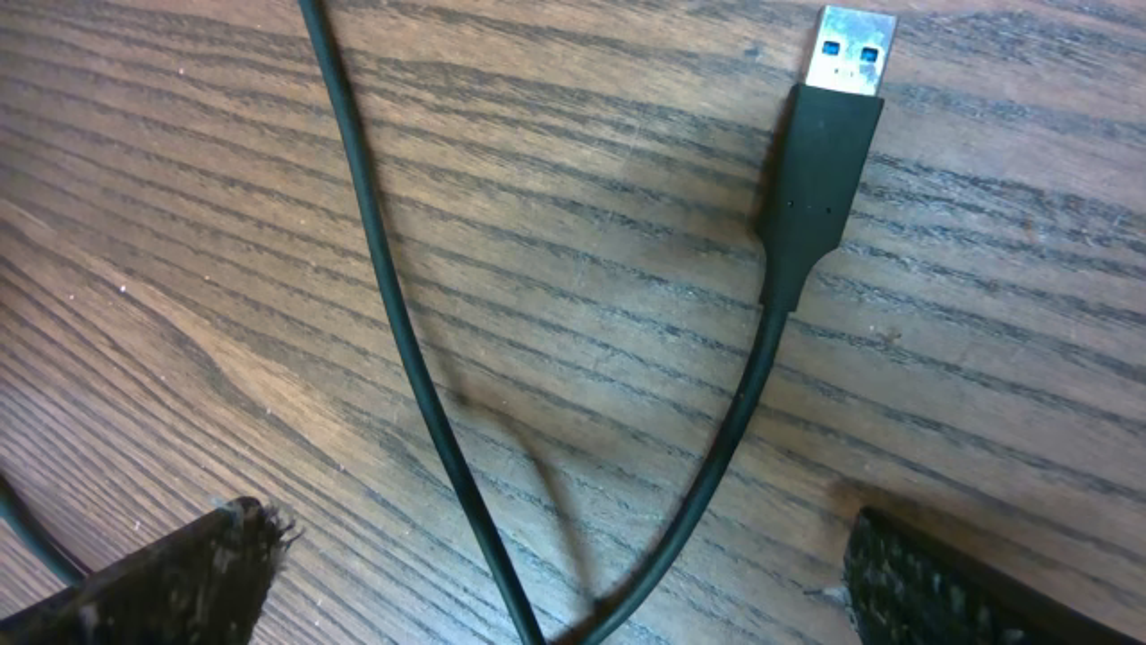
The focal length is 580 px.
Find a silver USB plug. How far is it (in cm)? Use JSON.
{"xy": [856, 33], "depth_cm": 9.7}
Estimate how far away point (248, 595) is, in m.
0.087
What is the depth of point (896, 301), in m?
0.100
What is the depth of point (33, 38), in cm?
15.5
